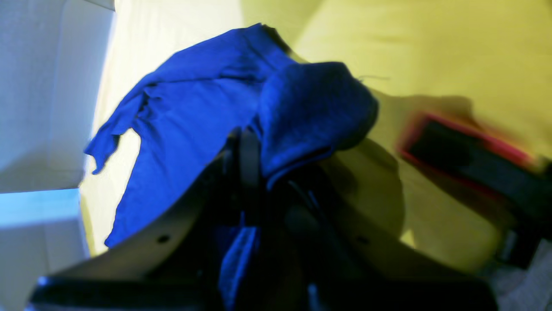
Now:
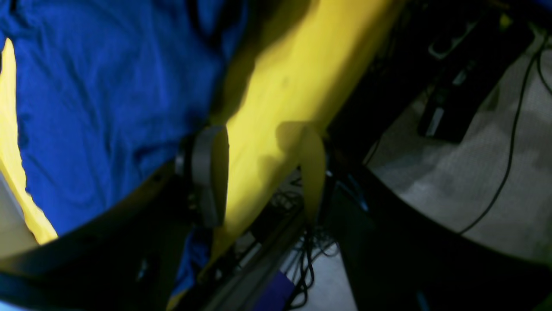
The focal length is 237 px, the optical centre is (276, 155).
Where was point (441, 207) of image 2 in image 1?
out of view
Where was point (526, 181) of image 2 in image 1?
out of view
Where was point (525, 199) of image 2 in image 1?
out of view
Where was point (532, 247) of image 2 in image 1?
out of view
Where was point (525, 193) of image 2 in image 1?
out of view
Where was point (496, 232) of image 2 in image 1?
out of view
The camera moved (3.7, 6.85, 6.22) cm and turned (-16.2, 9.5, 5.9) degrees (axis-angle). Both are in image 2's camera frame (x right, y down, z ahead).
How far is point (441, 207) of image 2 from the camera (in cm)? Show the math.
Match in image 1: out of view, so can't triangulate
Depth by eye ≈ 82.2 cm
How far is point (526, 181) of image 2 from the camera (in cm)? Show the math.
Match in image 1: out of view, so can't triangulate
Depth by eye ≈ 69.3 cm
